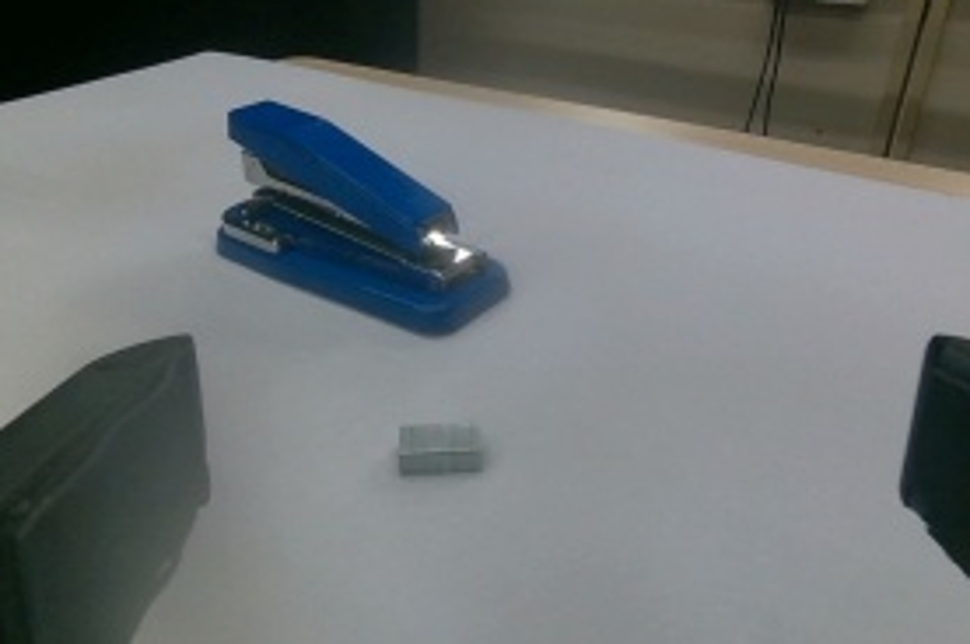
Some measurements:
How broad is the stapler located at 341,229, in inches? 2.3in wide.
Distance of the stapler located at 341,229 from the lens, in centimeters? Its depth is about 30.3cm.
